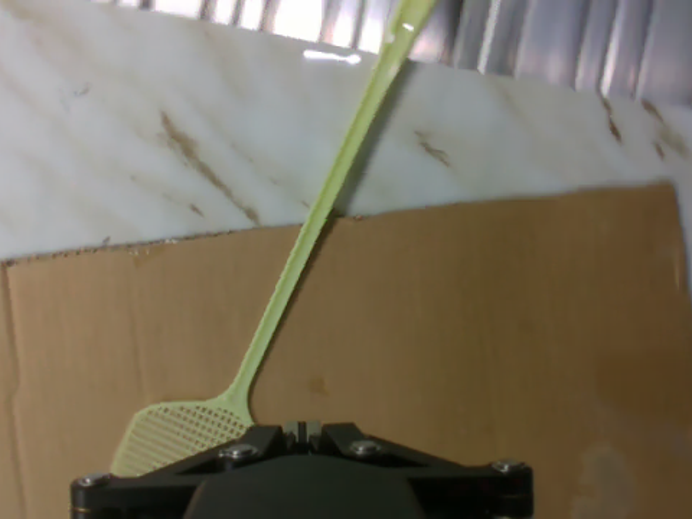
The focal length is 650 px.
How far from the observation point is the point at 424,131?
1.382 ft

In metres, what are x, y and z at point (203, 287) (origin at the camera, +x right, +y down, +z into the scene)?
(-0.091, 0.018, 0.414)

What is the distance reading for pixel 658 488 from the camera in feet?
1.386

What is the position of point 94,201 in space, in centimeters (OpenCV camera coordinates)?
(-16.3, -3.8, 41.5)

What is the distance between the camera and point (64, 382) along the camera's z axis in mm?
412

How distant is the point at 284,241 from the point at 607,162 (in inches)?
8.34

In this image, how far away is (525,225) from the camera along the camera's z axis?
41.9 cm

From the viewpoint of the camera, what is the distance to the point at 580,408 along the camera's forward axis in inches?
16.51

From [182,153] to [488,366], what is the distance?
0.783 ft

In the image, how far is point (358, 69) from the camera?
1.377 feet

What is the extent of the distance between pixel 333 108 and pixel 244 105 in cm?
5.8

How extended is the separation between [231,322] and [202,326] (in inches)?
0.74

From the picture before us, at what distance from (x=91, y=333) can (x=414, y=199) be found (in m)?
0.225

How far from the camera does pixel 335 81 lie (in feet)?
1.376

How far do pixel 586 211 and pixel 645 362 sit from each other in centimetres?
10.2

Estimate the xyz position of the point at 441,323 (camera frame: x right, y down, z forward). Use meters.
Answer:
(0.061, 0.041, 0.418)

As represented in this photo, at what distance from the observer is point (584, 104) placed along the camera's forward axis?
42.4cm

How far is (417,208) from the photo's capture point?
421 mm
